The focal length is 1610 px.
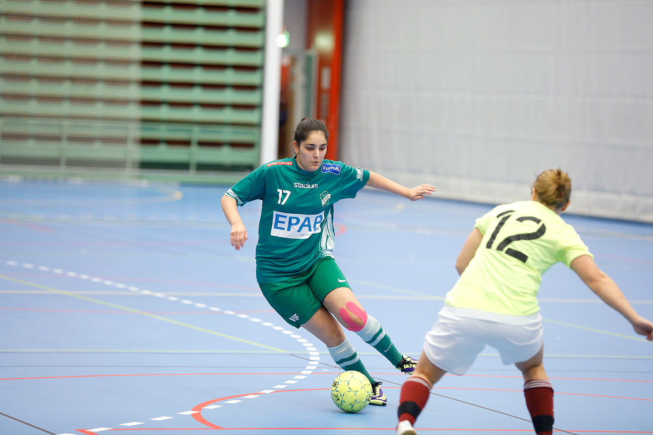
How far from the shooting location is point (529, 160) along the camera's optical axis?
1384 inches

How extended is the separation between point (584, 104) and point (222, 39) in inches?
416

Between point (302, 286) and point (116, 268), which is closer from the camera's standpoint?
point (302, 286)

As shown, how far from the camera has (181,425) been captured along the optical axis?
8.31 meters

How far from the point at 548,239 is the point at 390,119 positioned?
1347 inches

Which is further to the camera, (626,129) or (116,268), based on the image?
(626,129)

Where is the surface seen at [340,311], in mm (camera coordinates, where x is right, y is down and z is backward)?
(77, 529, -9102)

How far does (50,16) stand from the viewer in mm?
37596

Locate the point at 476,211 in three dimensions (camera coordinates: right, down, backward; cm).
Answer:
(320, -12, -3450)

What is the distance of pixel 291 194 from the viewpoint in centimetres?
936

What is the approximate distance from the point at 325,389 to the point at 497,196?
26.8m

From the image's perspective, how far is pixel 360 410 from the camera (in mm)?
9102

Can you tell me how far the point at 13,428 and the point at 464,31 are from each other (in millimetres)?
30349

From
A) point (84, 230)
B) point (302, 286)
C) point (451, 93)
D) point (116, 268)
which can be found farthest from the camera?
point (451, 93)

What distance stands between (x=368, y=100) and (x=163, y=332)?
3012 cm

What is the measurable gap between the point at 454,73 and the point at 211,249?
17448 mm

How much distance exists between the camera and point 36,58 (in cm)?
3794

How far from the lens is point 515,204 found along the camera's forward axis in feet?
24.7

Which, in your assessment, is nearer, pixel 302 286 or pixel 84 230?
pixel 302 286

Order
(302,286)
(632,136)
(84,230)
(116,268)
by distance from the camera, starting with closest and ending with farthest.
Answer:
(302,286) → (116,268) → (84,230) → (632,136)

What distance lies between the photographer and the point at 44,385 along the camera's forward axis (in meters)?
9.60

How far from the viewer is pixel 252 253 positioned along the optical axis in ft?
70.2

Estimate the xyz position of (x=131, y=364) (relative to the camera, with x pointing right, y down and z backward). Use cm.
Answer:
(-130, 98, -1076)
